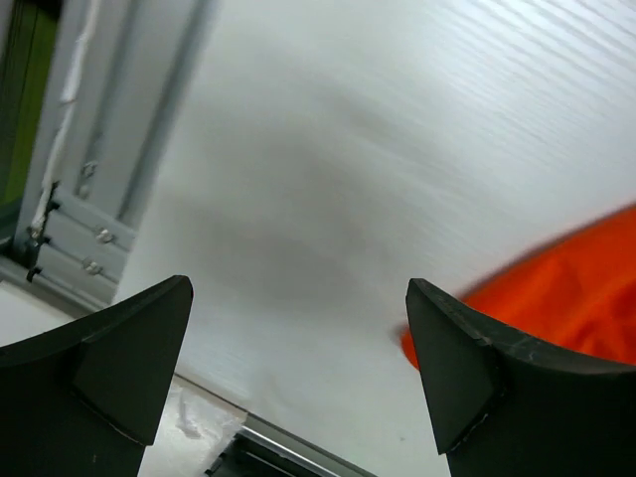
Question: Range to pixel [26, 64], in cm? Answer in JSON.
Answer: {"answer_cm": 23.0}

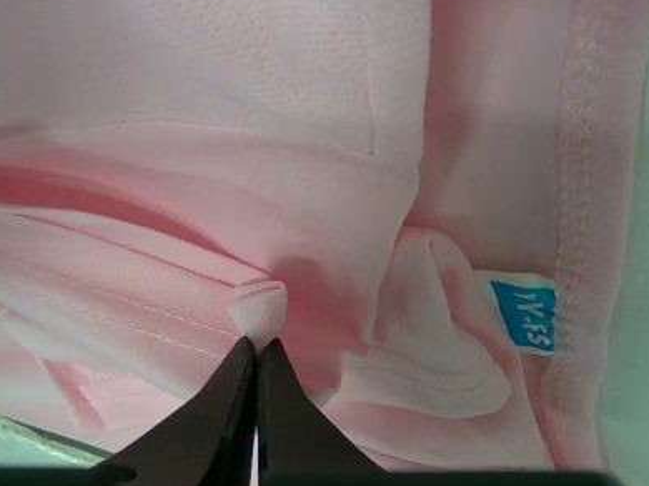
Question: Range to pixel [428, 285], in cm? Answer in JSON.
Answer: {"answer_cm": 13.8}

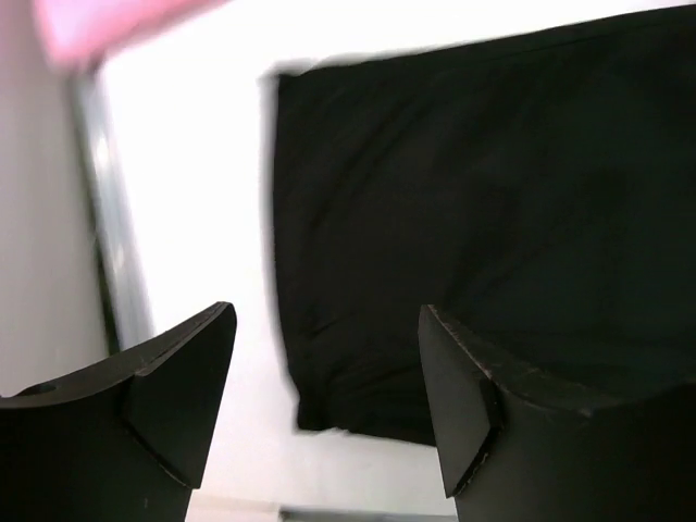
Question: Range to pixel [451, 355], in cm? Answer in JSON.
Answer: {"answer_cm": 10.3}

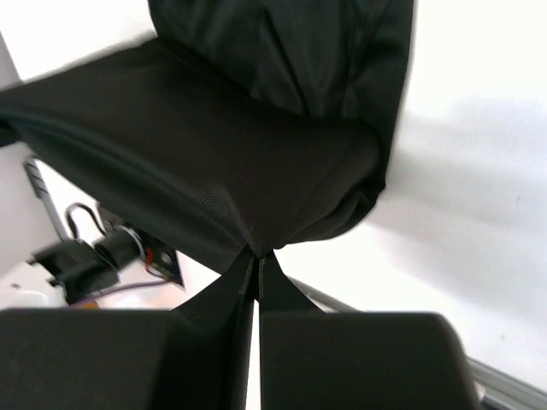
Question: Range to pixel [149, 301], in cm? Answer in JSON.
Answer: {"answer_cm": 67.9}

